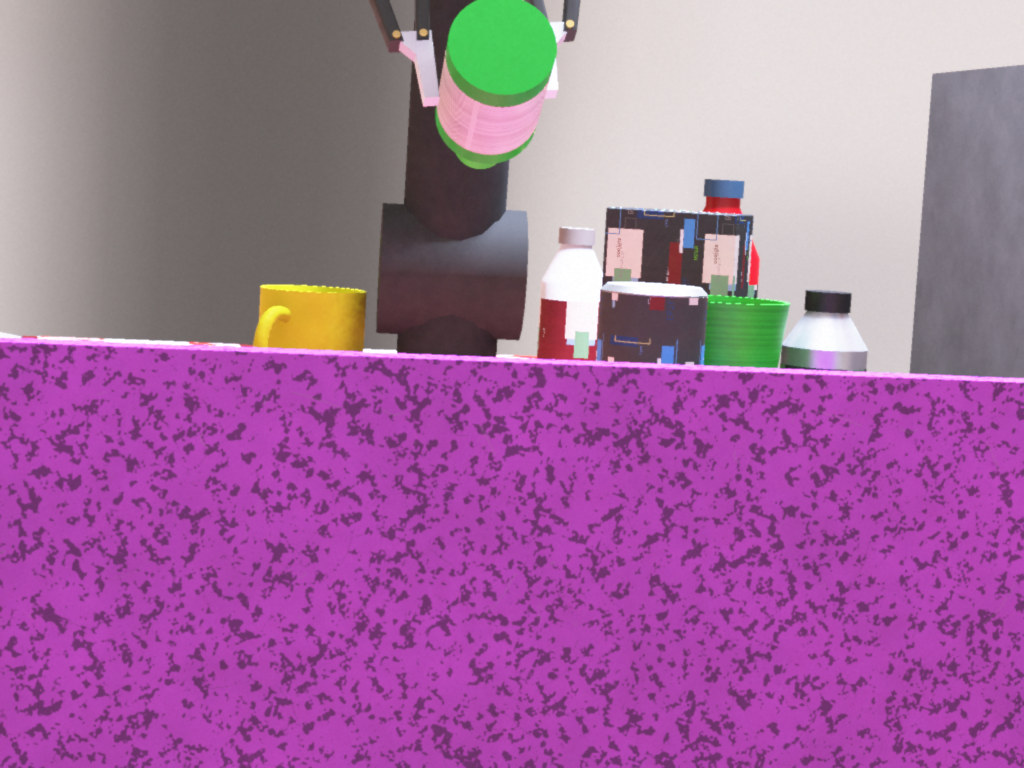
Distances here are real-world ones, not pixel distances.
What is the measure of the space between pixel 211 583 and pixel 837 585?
0.27 m

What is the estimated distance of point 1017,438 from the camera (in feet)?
3.00

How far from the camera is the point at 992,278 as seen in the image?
6.757ft

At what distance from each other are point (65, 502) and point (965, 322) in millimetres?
1439

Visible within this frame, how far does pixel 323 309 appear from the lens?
149.1 centimetres

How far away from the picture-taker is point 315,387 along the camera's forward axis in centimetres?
85.1

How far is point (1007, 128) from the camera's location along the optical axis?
80.25 inches

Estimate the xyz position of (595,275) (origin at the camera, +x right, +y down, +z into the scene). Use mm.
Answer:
(68, -88, 1693)

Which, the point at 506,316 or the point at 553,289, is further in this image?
the point at 553,289

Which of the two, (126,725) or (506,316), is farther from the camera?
(506,316)

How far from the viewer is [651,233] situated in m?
1.46

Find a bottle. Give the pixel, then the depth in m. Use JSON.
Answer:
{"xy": [494, 80], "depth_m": 1.088}

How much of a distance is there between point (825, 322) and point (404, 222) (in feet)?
1.02

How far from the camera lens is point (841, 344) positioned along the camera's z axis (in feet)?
4.41

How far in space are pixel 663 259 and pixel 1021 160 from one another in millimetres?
681

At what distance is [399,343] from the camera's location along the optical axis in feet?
4.90

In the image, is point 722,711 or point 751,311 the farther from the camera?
point 751,311

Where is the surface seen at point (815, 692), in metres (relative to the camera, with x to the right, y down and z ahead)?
(0.132, 0.135, 0.908)
